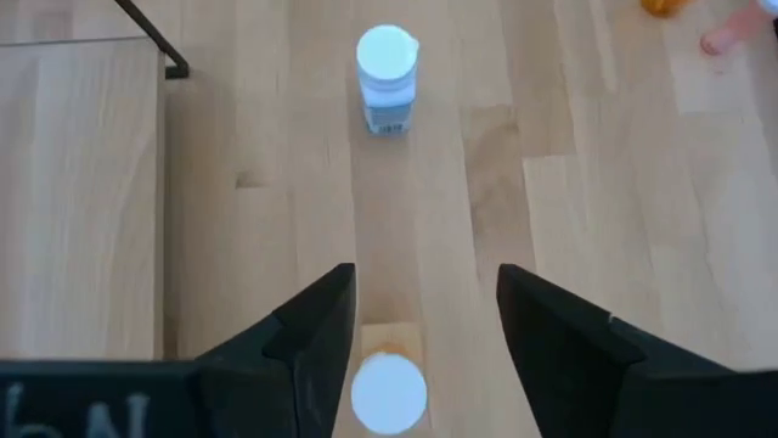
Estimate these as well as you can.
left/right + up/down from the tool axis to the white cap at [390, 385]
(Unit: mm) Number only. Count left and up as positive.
[10, -118]

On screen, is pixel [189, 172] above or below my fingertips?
above

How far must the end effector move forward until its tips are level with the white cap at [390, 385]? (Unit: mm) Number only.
88

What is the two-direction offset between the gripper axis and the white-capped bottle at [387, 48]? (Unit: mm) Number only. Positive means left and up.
[13, 69]

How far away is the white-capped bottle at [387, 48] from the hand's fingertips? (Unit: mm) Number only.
192

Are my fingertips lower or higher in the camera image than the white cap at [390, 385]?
higher

